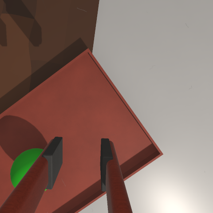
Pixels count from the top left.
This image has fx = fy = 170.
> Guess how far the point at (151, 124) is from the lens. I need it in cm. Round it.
About 26 centimetres.
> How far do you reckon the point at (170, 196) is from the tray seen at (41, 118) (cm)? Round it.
Approximately 23 centimetres.
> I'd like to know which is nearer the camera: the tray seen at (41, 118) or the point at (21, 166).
The point at (21, 166) is in front.
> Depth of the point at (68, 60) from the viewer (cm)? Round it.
Its depth is about 23 centimetres.
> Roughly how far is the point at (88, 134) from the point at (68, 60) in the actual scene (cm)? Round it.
Best guess: 11 centimetres.
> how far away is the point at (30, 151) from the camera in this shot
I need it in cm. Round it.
21 centimetres from the camera.
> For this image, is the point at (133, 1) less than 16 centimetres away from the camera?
no
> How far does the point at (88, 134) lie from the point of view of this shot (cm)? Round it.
24 centimetres from the camera.
